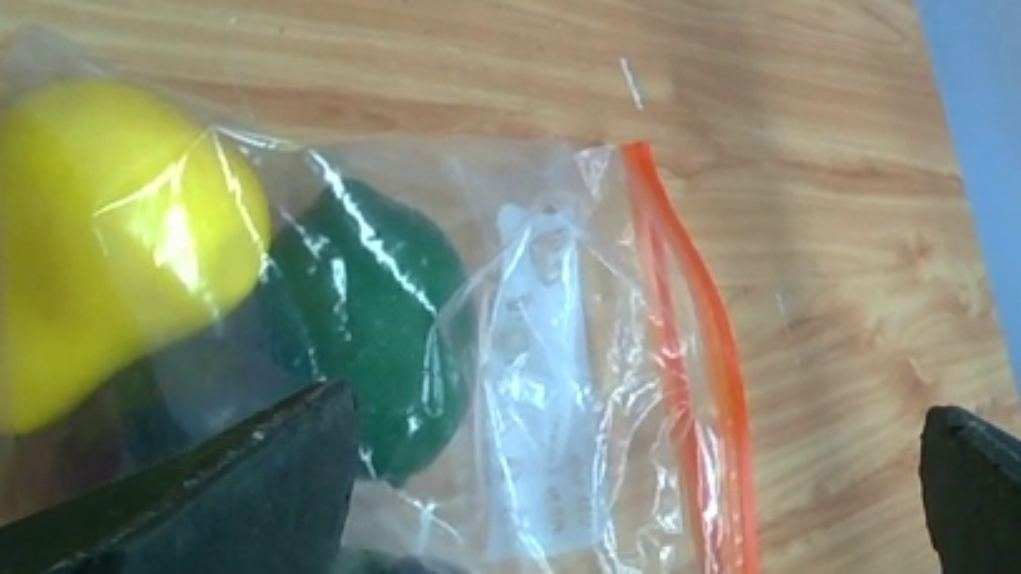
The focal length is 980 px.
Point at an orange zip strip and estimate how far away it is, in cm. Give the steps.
Position in the image: (733, 567)
Edge pixels: (683, 472), (750, 461)
Span in pixels = sqrt((750 - 683)^2 + (472 - 461)^2) = 68 px
True span ≈ 2.3 cm
Distance from the camera = focal length * true span / span in pixels = 980 * 2.3 / 68 = 33.1 cm
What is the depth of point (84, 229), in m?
0.212
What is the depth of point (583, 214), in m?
0.414
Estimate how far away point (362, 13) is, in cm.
36.8
